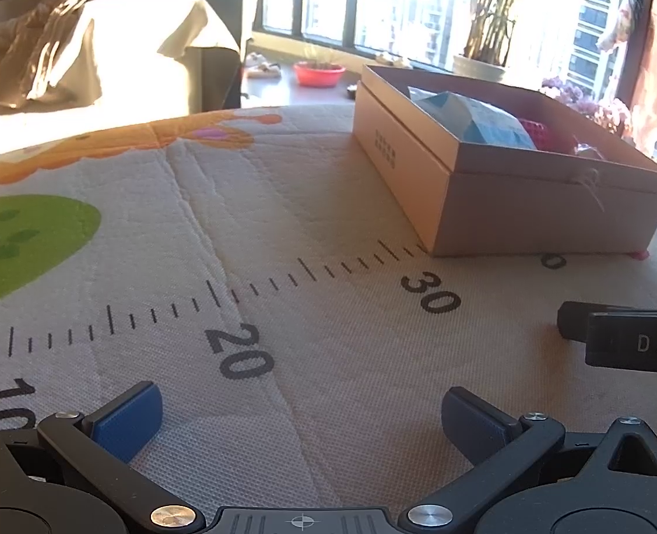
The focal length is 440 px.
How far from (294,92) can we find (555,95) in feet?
5.174

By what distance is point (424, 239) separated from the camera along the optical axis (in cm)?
24.8

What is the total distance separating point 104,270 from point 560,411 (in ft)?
0.745

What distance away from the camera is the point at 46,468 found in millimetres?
72

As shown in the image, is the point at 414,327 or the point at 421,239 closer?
the point at 414,327

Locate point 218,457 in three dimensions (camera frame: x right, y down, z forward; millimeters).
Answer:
(-36, 64, 133)

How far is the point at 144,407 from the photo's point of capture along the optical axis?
12.8cm

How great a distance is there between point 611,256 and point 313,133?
26.8 cm

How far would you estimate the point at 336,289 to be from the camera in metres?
0.212

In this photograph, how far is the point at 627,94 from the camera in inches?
62.03

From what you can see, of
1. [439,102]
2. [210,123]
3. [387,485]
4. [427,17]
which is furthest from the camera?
[427,17]

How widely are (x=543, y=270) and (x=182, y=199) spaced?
0.233 meters

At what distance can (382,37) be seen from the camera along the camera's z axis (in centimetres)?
283.3

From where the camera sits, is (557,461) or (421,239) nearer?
(557,461)

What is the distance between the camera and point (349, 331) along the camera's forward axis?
0.189 m

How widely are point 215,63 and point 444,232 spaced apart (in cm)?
79.0

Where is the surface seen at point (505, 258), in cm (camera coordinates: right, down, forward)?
(10.7, -0.6, 24.9)

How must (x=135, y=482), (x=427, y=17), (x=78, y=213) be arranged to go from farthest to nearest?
(x=427, y=17), (x=78, y=213), (x=135, y=482)

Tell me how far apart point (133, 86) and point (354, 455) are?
2.756ft

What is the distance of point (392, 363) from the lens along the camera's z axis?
0.177 metres

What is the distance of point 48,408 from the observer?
0.134 m

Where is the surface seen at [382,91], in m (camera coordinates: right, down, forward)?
(0.042, -0.131, 0.307)

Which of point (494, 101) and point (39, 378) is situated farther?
point (494, 101)
